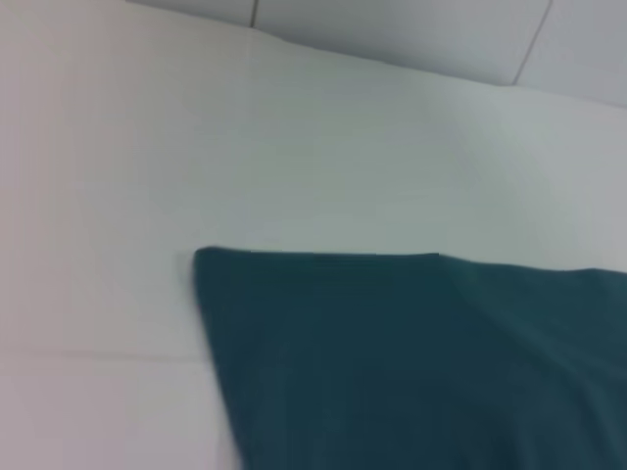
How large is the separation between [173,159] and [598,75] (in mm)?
674

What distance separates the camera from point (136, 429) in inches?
10.24

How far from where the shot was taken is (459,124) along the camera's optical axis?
66.6 cm

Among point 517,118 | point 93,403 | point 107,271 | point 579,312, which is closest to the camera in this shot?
point 93,403

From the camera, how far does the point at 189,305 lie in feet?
1.08

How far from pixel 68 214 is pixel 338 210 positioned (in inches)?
7.47

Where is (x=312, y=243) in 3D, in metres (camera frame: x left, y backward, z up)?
(-0.004, -0.406, -0.004)

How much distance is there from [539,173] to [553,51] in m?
0.29

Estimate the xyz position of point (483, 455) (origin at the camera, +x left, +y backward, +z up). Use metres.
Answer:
(-0.087, -0.296, -0.107)

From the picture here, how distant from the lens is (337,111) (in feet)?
2.00

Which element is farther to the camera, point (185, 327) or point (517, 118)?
point (517, 118)

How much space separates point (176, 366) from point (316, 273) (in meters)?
0.12

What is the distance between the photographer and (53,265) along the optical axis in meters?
0.33

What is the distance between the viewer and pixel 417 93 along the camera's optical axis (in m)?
0.72

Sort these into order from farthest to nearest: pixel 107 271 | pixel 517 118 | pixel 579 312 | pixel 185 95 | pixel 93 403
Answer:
pixel 517 118, pixel 185 95, pixel 579 312, pixel 107 271, pixel 93 403

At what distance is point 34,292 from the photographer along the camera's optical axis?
0.31 m

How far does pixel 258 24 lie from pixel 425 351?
0.50 metres

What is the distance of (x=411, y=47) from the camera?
775 millimetres

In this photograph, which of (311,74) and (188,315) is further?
(311,74)

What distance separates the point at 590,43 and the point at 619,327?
21.46 inches

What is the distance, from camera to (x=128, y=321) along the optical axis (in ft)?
1.01

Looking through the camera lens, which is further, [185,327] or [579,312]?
[579,312]

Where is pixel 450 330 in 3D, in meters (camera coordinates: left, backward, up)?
(-0.088, -0.366, -0.057)
